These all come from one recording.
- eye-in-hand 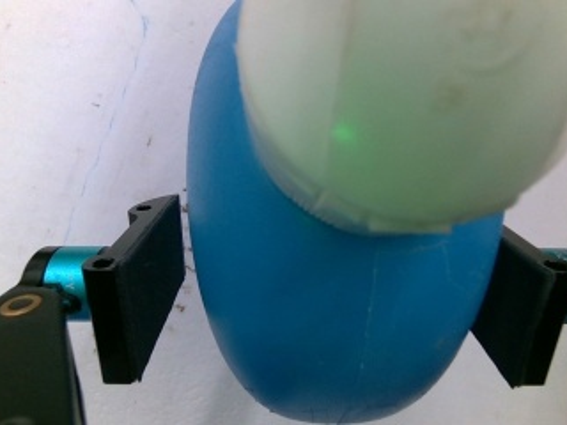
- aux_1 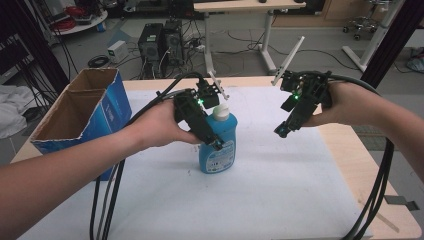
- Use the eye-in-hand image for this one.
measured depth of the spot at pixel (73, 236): 21.4 cm
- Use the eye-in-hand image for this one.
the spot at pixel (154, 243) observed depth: 9.4 cm
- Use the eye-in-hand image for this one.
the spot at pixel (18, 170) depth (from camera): 21.7 cm
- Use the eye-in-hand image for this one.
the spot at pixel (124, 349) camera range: 8.0 cm
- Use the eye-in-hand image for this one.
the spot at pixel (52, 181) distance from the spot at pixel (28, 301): 17.5 cm
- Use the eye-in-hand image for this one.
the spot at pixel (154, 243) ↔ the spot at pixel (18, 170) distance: 17.6 cm
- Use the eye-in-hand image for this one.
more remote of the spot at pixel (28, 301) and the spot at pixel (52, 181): The spot at pixel (52, 181)
